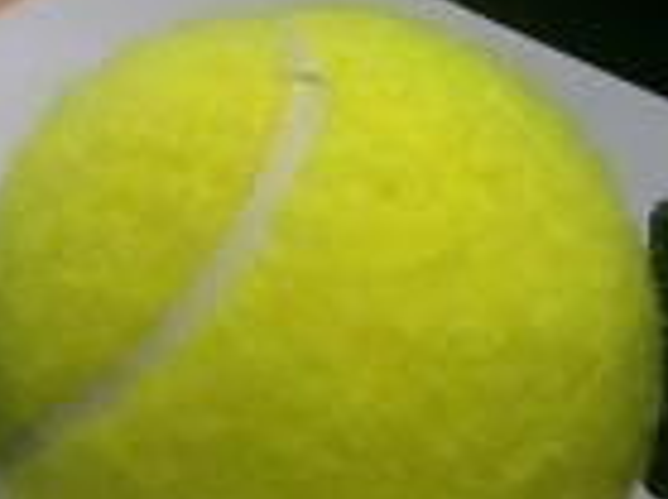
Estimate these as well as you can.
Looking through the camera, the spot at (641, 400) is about 0.098 meters away.
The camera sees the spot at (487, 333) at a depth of 0.086 meters.
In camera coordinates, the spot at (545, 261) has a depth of 0.091 meters.
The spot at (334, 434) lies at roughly 0.082 meters from the camera.
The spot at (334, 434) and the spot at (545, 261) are 0.024 meters apart.
